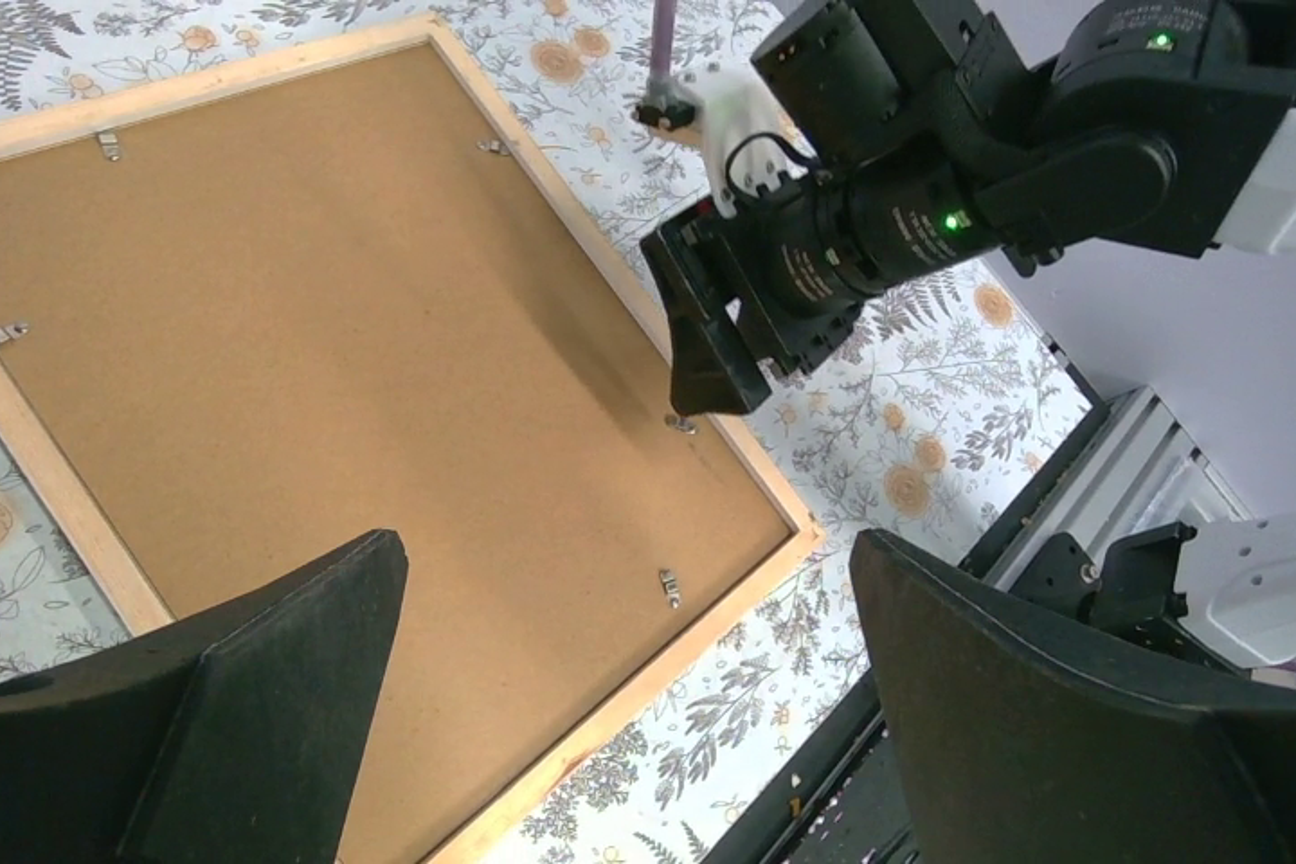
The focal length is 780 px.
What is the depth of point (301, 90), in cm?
47.8
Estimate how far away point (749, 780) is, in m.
0.44
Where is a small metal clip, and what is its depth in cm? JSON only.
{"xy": [11, 332], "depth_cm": 37.3}
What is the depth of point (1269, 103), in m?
0.22
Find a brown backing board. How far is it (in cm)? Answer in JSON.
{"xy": [333, 355], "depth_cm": 42.8}
